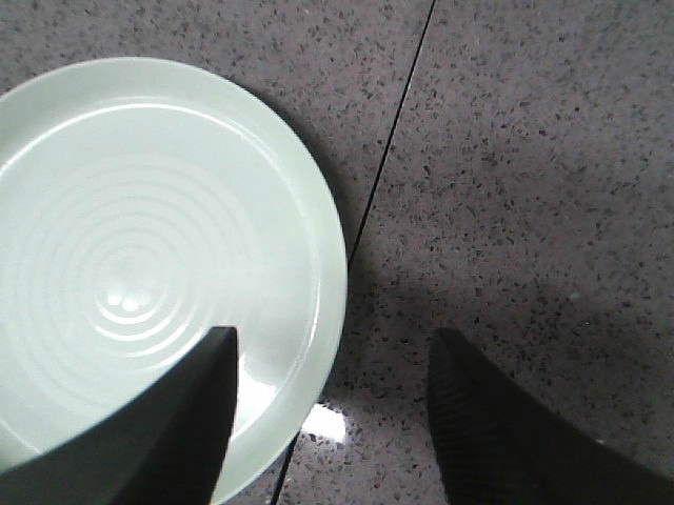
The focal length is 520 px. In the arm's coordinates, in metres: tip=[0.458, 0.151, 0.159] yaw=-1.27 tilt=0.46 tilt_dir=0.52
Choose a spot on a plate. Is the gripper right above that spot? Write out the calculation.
Plate: at (166, 210)
Going straight down, the gripper lands at: (354, 330)
Offset right in the picture: about -0.079 m
Offset up in the picture: about 0.048 m
Picture right, in the arm's axes = (cos(yaw), sin(yaw)) = (cos(-1.27), sin(-1.27)) = (0.296, -0.955)
Picture up, in the arm's axes = (-sin(yaw), cos(yaw)) = (0.955, 0.296)
Move = offset right * picture right + offset up * picture up = -0.079 * (0.296, -0.955) + 0.048 * (0.955, 0.296) = (0.022, 0.090) m
New position = tip + move = (0.458, 0.151) + (0.022, 0.090) = (0.480, 0.241) m
Length of the move = sqrt(0.022^2 + 0.090^2) = 0.093 m
Lined up (within 0.02 m)? 0.093 >= 0.02, so no
